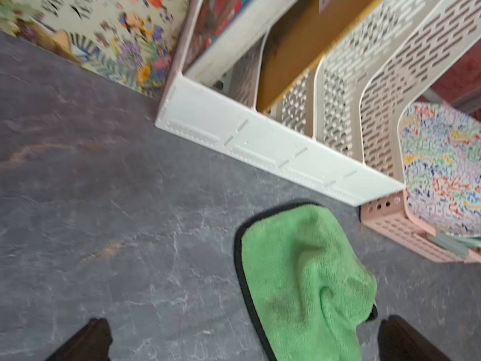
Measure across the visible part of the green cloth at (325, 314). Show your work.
Actual size ≈ 14.0 cm
Endpoints: (260, 339), (374, 297)
Size in pixels = √((374 − 260)² + (339 − 297)²) = 121 px
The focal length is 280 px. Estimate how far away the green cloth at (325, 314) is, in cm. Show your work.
Distance = focal length × actual size / size in pixels = 280 × 14.0 / 121 = 32.4 cm
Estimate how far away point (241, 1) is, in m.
0.264
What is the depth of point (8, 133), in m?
0.254
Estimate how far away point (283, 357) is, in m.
0.292
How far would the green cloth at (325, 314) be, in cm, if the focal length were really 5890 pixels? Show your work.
Distance = focal length × actual size / size in pixels = 5890 × 14.0 / 121 = 681.5 cm
